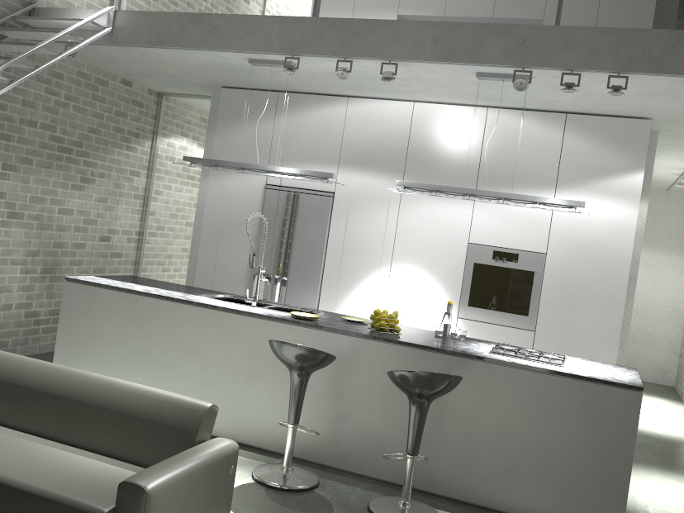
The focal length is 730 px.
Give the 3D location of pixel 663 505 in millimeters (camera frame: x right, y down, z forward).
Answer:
(2360, 1829, 5465)

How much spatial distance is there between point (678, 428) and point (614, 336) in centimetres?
275

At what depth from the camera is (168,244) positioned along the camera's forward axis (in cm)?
859

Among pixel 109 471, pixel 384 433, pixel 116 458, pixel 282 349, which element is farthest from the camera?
pixel 384 433

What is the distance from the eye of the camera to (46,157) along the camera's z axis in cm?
708

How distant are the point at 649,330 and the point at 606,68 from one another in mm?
7600

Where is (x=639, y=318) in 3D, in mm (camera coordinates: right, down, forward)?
(4669, 969, 11597)

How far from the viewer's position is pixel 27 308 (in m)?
7.15

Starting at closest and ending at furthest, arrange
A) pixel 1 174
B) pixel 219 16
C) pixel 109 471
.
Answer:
pixel 109 471 < pixel 219 16 < pixel 1 174

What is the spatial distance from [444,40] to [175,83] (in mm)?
3644

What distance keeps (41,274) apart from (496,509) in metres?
4.91

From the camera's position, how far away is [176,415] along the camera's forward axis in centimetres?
368

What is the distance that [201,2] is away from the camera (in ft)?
30.3

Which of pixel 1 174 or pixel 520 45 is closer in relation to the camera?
pixel 520 45

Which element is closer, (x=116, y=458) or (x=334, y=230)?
(x=116, y=458)

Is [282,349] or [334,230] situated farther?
[334,230]

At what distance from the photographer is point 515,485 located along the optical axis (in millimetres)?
4773

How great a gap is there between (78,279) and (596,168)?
4491 mm

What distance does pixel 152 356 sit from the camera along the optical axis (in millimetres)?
5676

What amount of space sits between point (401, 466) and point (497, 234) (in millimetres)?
2551

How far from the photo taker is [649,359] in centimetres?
1154

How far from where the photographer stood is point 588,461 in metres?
4.63

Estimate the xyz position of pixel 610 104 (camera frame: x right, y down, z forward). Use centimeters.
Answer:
(220, -125, 601)
